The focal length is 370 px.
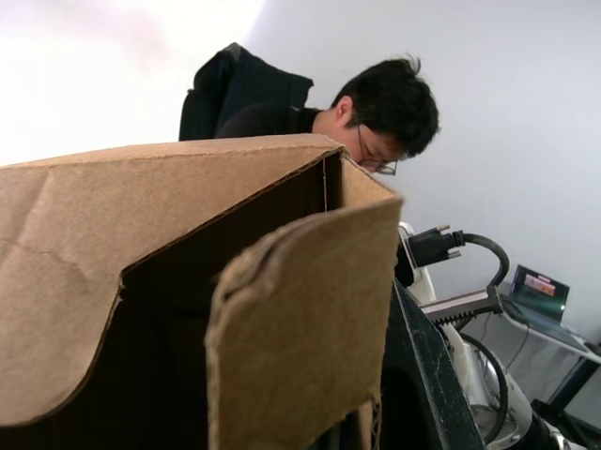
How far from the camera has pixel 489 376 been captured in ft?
0.956

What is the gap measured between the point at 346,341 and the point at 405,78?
84.5 centimetres

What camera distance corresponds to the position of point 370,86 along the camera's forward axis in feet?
2.680

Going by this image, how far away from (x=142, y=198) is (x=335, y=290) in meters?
0.033

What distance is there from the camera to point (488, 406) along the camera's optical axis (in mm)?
283

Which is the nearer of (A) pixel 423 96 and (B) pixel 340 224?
(B) pixel 340 224

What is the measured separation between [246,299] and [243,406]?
1.5 cm

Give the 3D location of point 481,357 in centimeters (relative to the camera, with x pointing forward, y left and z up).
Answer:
(29.9, -14.8, -10.9)

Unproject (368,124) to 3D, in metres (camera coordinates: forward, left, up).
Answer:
(0.823, -0.152, 0.222)

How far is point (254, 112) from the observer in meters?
0.867

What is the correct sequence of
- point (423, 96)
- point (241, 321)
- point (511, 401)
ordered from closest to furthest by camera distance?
point (241, 321), point (511, 401), point (423, 96)

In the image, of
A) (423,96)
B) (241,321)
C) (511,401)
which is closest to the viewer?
(241,321)

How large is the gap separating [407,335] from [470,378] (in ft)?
0.853

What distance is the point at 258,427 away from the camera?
53 mm

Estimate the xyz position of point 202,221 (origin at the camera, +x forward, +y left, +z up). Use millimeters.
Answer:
(56, 15, 0)

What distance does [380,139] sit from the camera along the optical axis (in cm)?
82.8

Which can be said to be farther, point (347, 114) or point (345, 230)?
point (347, 114)

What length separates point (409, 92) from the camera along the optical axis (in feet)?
2.618

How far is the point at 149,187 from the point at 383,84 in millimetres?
834

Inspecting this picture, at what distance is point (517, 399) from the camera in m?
0.292

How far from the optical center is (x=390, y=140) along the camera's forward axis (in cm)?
82.3

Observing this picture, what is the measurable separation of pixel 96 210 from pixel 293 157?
32 millimetres
